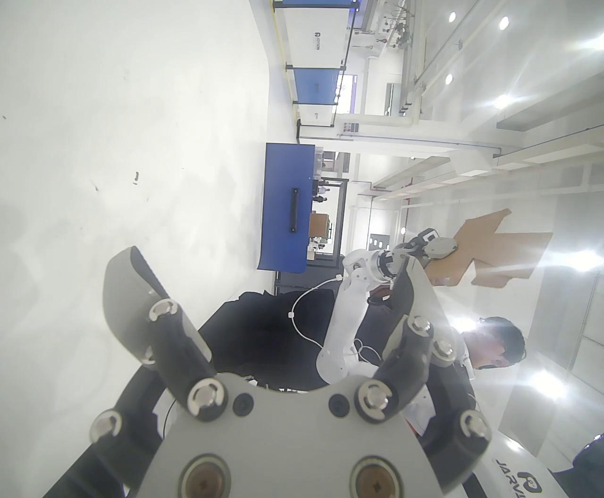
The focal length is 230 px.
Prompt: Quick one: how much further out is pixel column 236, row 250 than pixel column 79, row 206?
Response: My estimate is 0.35 metres.

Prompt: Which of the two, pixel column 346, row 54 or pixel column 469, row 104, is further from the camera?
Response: Pixel column 469, row 104 is further away.

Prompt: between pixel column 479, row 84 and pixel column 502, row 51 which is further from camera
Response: Pixel column 479, row 84, it's more distant.

